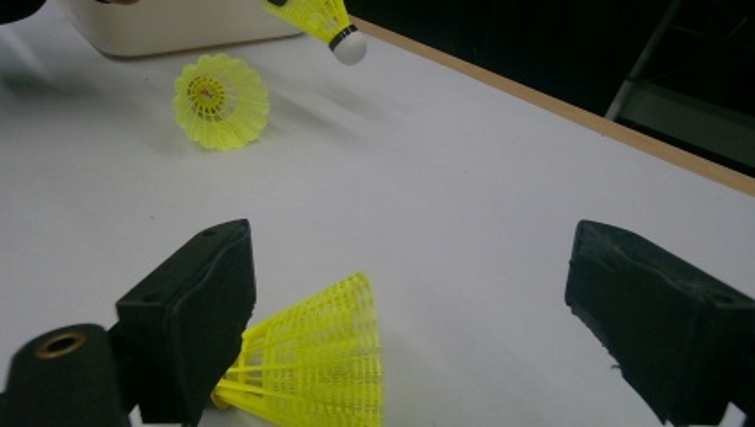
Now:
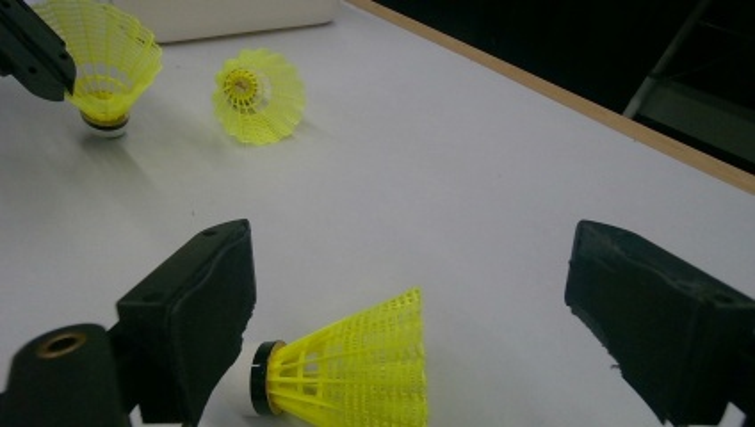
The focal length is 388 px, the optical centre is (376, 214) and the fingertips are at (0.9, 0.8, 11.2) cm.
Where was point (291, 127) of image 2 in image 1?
[256, 132]
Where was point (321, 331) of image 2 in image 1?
[266, 321]
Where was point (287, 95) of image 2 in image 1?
[251, 100]
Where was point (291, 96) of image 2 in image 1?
[255, 101]
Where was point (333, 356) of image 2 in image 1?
[277, 344]
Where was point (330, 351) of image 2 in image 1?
[273, 339]
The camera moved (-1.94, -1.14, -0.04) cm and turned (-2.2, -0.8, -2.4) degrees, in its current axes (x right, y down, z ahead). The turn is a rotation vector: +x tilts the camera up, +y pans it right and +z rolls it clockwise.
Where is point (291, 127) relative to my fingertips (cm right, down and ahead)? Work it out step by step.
In image 1: (256, 132)
Lens distortion: small
Corrected for the turn = (256, 132) rotated by (2.2, 0.8, 2.4) degrees = (265, 112)
Parallax in x = 265 - 291 = -26 px
Pixels from centre = 265 - 376 = -111 px
Depth = (focal length · move right - pixels from centre · move ahead) / parallax = (388 · (-1.94) - (-111) · (-0.04)) / (-26) = (-752.72 - 4.44) / (-26) = -757.16 / (-26) = 29.1 cm
Right of the camera = (x - centre x) · depth / focal length = (291 - 376) · 29.1 / 388 = -6.4 cm
Down from the camera = (y - centre y) · depth / focal length = (127 - 214) · 29.1 / 388 = -6.5 cm
From the fingertips = (right, down, depth) - fingertips = (-6.4, -6.5, 29.1) - (0.9, 0.8, 11.2) = (-7.3, -7.3, 17.9) cm
Between the fingers? no
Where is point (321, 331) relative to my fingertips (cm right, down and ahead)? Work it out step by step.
In image 1: (266, 321)
Lens distortion: small
Corrected for the turn = (266, 321) rotated by (2.2, 0.8, 2.4) degrees = (269, 300)
Parallax in x = 269 - 321 = -52 px
Pixels from centre = 269 - 376 = -107 px
Depth = (focal length · move right - pixels from centre · move ahead) / parallax = (388 · (-1.94) - (-107) · (-0.04)) / (-52) = (-752.72 - 4.28) / (-52) = -757 / (-52) = 14.6 cm
Right of the camera = (x - centre x) · depth / focal length = (321 - 376) · 14.6 / 388 = -2.1 cm
Down from the camera = (y - centre y) · depth / focal length = (331 - 214) · 14.6 / 388 = 4.4 cm
From the fingertips = (right, down, depth) - fingertips = (-2.1, 4.4, 14.6) - (0.9, 0.8, 11.2) = (-3.0, 3.6, 3.4) cm
Between the fingers? no
